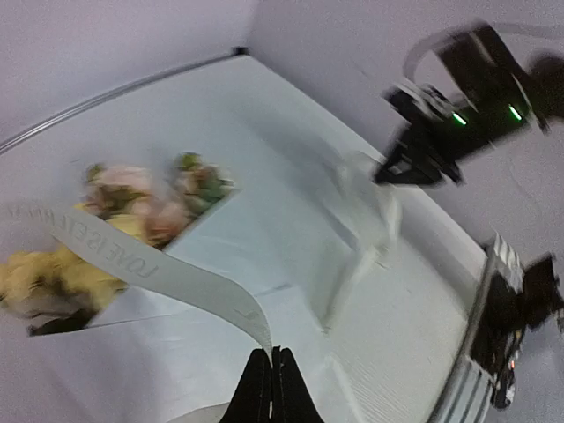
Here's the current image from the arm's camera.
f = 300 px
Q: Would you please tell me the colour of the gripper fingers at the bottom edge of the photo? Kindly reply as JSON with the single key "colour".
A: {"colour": "black"}
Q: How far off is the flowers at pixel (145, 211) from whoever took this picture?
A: Approximately 30.3 centimeters
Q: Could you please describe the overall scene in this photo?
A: A pale surface, tilted in the view, holds some folded white sheets with blurry bunches of flowers beside them. A pale ribbon with lettering curves across the foreground to a dark gripper at the bottom edge. Blurry dark mechanical equipment is visible on the right.
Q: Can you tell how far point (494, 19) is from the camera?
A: Approximately 32.5 centimeters
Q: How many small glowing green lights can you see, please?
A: Two green lights
